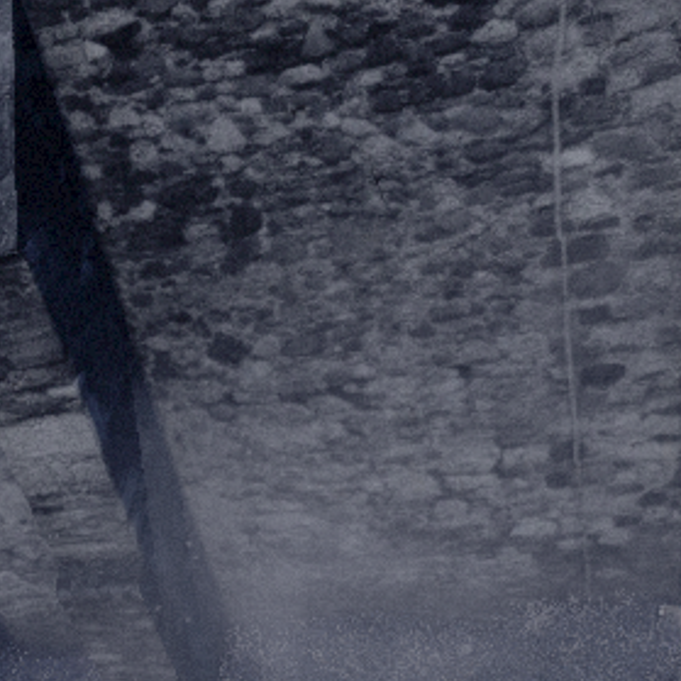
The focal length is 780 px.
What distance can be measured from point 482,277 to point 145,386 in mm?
2509

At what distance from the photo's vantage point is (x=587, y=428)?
5941 mm

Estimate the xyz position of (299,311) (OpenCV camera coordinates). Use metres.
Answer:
(-0.32, -0.20, 5.38)

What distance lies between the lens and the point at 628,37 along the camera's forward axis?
14.8 feet

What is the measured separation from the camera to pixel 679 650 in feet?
21.0

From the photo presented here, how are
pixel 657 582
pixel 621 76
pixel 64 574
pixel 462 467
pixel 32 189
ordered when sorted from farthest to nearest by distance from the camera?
pixel 657 582
pixel 462 467
pixel 64 574
pixel 621 76
pixel 32 189

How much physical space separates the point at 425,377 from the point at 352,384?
51 centimetres

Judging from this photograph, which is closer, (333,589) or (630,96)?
(630,96)

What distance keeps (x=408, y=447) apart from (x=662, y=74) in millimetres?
2957

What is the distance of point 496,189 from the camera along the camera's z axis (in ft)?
16.2

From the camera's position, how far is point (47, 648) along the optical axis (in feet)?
24.2

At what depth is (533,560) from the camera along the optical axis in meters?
6.66

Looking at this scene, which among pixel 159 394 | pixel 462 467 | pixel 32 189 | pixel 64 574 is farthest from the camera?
pixel 462 467

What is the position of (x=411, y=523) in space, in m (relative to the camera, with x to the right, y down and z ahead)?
(0.52, 1.46, 6.45)

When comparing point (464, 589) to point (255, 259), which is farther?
point (464, 589)

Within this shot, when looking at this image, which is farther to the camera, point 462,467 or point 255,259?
point 462,467

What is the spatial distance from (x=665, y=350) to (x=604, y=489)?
1254 mm

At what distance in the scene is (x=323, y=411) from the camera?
5844 mm

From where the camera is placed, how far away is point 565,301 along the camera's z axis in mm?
5377

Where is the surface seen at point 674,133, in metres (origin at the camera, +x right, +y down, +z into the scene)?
(1.85, -1.19, 4.80)

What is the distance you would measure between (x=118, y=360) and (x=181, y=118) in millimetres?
1673

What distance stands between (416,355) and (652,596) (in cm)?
309

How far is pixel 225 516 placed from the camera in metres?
6.41
